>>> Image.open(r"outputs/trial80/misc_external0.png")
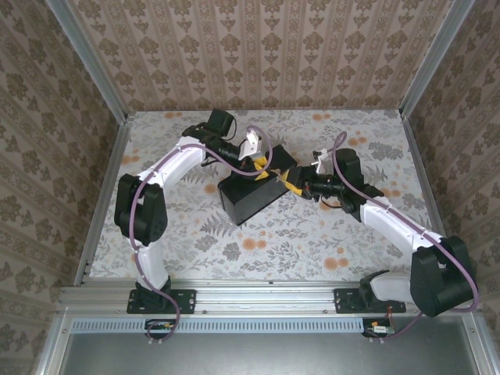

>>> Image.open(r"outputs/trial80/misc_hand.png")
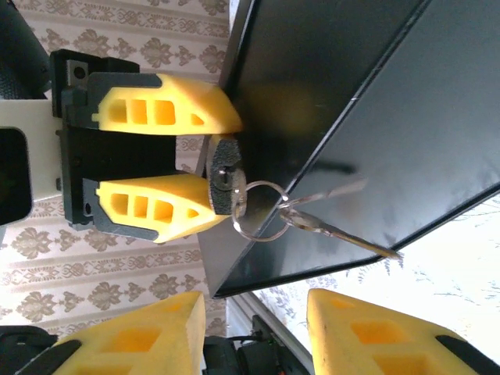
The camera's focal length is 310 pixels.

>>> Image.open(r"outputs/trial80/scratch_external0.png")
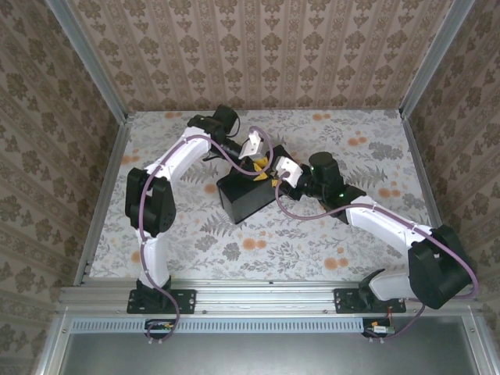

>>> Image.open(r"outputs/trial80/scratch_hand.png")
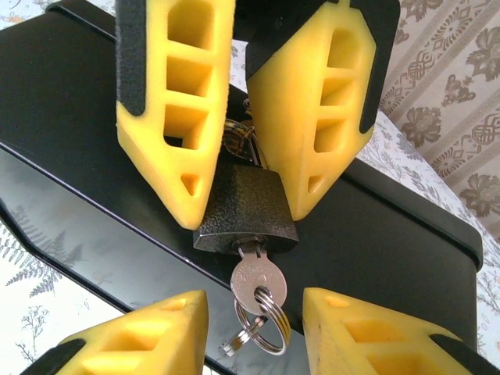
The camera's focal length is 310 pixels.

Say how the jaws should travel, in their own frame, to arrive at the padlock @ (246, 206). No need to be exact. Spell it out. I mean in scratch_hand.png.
Zero centimetres to the left, three centimetres up, one centimetre forward
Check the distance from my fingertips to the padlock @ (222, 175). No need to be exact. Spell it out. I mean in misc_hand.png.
Five centimetres
